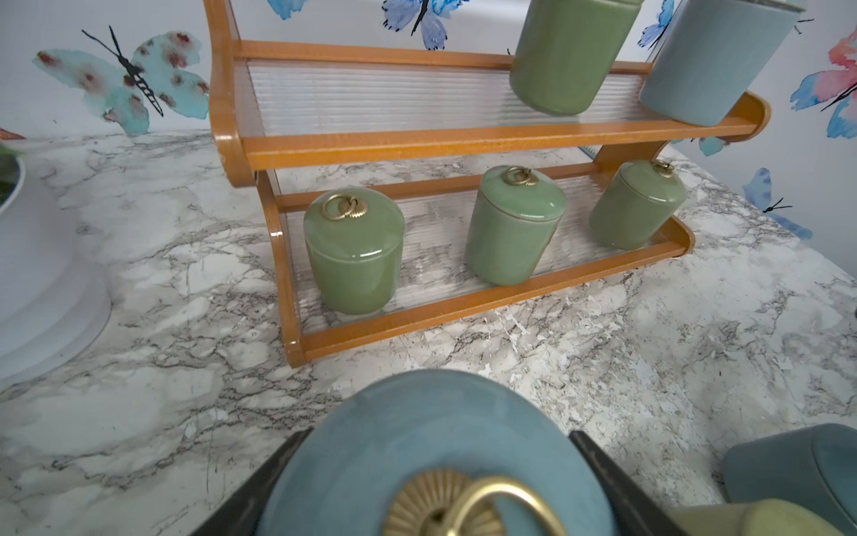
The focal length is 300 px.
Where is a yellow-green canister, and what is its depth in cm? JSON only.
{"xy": [352, 220], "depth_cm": 21.5}
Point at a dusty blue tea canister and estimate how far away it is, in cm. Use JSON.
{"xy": [435, 440], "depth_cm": 6.4}
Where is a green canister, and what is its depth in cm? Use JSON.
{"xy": [644, 194], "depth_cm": 32.1}
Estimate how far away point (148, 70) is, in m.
0.347
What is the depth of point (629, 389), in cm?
28.8
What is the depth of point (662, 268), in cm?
39.8
